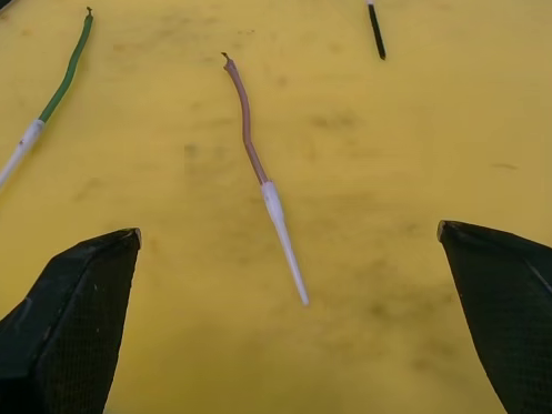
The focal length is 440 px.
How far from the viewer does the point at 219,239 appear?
152 mm

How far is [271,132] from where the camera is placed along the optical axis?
0.181 m

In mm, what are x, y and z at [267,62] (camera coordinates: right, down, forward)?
(-4, -69, 205)

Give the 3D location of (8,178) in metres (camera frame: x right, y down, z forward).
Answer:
(-0.101, -0.011, 0.158)

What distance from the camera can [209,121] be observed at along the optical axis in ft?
0.598

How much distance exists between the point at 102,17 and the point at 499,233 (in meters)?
0.211

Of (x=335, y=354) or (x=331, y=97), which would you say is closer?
(x=335, y=354)

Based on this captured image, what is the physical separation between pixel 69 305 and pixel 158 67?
0.157 meters

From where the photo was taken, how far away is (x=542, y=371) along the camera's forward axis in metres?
0.071

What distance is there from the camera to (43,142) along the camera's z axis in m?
0.169

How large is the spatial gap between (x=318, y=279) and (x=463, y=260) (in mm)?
59

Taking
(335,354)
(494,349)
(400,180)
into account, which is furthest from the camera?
(400,180)

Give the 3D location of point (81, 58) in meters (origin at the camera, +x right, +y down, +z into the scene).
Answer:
(-0.091, -0.070, 0.197)

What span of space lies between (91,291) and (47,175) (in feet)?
0.352

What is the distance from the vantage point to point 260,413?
0.402 feet

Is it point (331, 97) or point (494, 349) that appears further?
point (331, 97)

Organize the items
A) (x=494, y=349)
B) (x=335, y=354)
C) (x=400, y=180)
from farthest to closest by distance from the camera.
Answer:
(x=400, y=180)
(x=335, y=354)
(x=494, y=349)

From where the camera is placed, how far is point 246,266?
14.8 centimetres

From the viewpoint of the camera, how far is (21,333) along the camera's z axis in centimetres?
6.0

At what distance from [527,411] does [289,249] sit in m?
0.088

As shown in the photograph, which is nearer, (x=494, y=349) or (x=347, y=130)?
(x=494, y=349)

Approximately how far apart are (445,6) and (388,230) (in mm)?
160

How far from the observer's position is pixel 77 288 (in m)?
0.069
